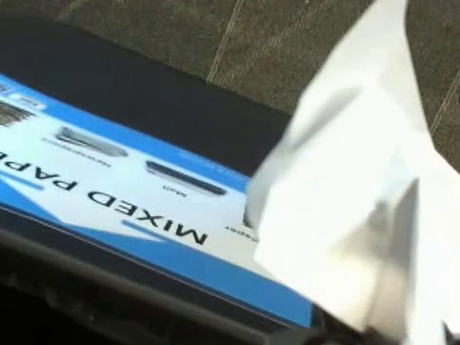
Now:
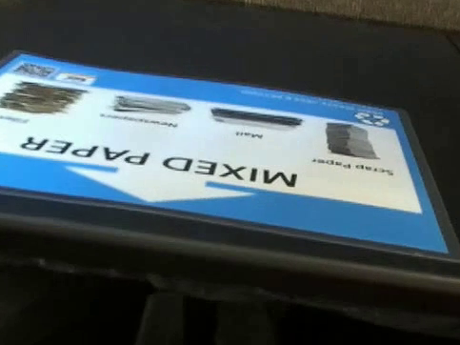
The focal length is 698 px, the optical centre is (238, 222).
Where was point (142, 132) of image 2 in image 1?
[76, 163]
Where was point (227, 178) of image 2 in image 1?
[142, 222]
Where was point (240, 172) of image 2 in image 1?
[156, 220]
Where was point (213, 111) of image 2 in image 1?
[148, 163]
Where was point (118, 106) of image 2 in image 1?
[61, 135]
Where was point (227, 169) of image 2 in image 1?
[145, 214]
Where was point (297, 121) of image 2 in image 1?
[222, 191]
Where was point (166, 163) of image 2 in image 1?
[90, 195]
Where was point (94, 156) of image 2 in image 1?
[25, 172]
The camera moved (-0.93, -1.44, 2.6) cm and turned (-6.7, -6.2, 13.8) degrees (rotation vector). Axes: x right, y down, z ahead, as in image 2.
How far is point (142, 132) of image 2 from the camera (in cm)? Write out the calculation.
Match in image 1: (76, 163)
Lens distortion: small
Corrected for the turn = (76, 163) rotated by (6.7, 6.2, -13.8) degrees = (133, 114)
Shift in y = 114 - 132 = -18 px
Pixels from centre = 114 - 222 = -108 px
Depth = (focal length × move down - pixels from centre × move ahead) / shift = (698 × (-1.44) - (-108) × 2.6) / (-18) = (-1005.12 - (-280.8)) / (-18) = -724.32 / (-18) = 40.2 cm
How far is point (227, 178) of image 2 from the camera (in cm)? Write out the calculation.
Match in image 1: (142, 222)
Lens distortion: small
Corrected for the turn = (142, 222) rotated by (6.7, 6.2, -13.8) degrees = (210, 155)
Shift in y = 155 - 178 = -23 px
Pixels from centre = 155 - 222 = -67 px
Depth = (focal length × move down - pixels from centre × move ahead) / shift = (698 × (-1.44) - (-67) × 2.6) / (-23) = (-1005.12 - (-174.2)) / (-23) = -830.92 / (-23) = 36.1 cm
